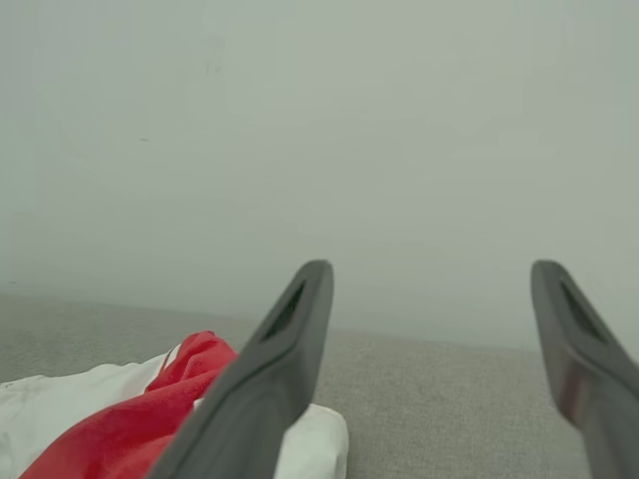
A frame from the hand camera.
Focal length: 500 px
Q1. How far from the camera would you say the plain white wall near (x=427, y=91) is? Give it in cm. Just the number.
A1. 56.9

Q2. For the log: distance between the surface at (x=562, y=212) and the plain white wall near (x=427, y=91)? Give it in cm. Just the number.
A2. 21.9

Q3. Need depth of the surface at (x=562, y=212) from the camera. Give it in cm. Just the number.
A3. 55.5

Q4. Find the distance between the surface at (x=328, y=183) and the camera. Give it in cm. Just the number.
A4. 64.4

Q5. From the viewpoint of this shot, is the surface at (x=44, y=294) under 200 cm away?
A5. yes

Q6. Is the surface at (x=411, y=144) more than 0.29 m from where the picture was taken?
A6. yes

